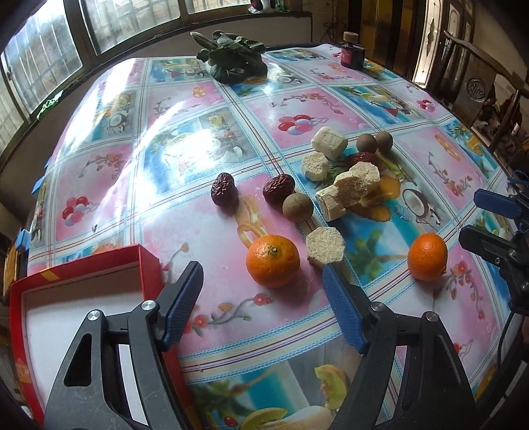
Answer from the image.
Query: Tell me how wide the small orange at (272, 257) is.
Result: Approx. 32 mm.
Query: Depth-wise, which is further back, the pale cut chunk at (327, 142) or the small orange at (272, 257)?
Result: The pale cut chunk.
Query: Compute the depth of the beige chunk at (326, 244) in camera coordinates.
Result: Approx. 125 mm.
